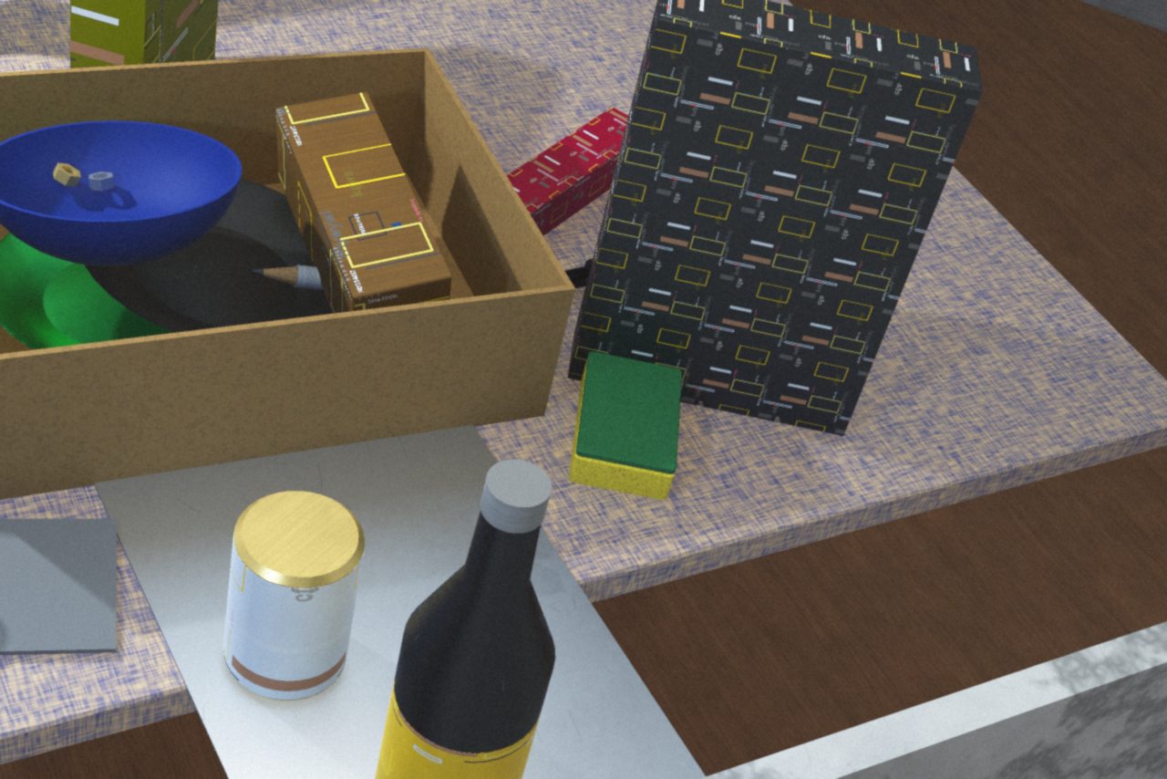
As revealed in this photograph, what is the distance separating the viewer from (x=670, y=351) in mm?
1292

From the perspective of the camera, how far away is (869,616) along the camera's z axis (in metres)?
2.122

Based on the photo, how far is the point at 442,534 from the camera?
1.175 metres

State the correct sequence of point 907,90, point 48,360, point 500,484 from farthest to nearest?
point 907,90 > point 48,360 > point 500,484

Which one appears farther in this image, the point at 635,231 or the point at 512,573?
the point at 635,231

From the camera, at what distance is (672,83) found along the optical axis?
1145 millimetres

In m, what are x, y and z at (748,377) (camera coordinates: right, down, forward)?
(0.122, -0.009, 1.301)

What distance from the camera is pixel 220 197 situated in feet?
3.806

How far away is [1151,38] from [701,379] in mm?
2409

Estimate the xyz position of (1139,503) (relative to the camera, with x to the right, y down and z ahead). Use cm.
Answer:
(74.5, 15.2, 237.3)

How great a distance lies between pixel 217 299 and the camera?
125.4 centimetres

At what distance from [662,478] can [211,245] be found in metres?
0.375

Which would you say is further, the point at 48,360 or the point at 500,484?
the point at 48,360

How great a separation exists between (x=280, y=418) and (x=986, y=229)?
70.8cm

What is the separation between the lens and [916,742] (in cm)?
76.7

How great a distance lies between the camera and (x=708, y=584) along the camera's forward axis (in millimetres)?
2110

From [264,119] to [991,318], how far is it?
616 mm
